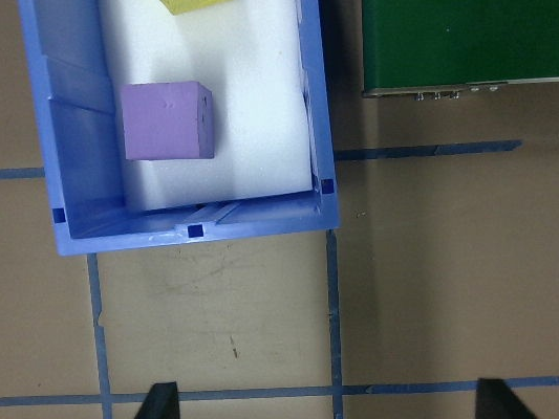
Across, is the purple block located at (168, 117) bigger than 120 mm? No
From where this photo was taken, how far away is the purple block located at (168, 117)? About 0.379 m
